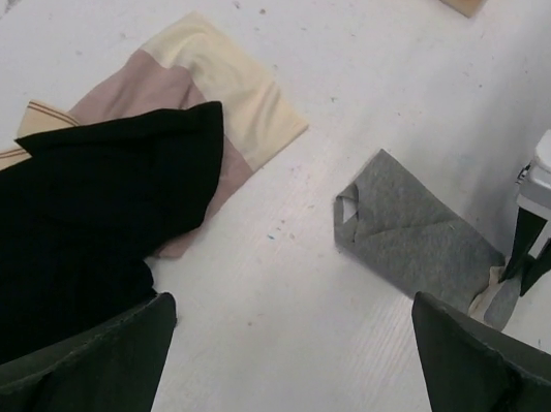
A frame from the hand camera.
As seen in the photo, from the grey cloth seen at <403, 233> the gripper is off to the left.
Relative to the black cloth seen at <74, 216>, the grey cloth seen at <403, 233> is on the right in the image.
